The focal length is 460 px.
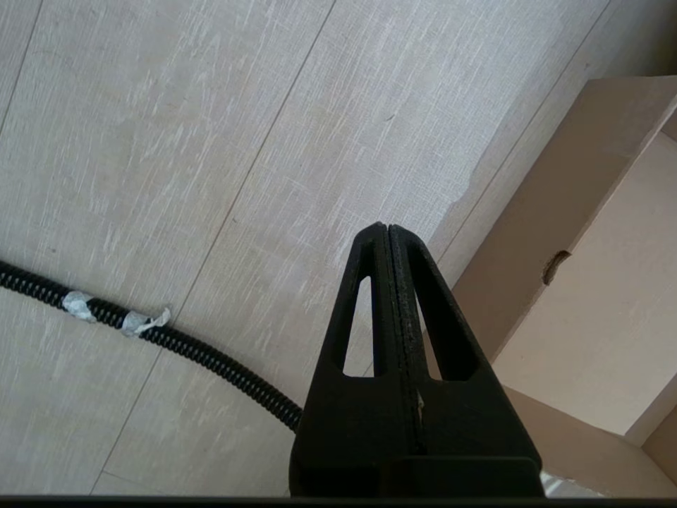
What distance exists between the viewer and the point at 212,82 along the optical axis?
30.7 cm

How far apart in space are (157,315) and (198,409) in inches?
3.82

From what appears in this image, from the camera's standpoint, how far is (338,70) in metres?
0.311

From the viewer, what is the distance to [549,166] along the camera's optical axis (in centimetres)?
33.1

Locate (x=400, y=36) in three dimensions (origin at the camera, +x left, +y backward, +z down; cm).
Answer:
(-4.2, -30.6, -14.6)

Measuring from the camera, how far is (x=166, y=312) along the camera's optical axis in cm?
36.3

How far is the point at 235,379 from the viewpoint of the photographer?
375 mm

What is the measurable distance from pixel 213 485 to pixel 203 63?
370 mm

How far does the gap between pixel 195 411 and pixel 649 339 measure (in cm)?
40.1

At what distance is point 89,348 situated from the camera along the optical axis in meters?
0.368

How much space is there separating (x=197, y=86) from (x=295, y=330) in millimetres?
201

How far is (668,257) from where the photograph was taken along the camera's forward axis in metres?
0.359

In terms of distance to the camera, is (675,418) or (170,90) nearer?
(170,90)

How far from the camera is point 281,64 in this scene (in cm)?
30.6

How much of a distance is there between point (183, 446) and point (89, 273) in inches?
7.07

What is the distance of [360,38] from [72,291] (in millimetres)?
282

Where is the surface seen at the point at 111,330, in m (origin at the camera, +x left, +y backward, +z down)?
(0.182, -0.364, 0.061)

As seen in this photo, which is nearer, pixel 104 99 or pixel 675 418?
pixel 104 99

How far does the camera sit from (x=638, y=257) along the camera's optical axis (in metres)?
0.356

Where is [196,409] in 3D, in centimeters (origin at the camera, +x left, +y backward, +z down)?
(12.5, -40.0, 13.7)
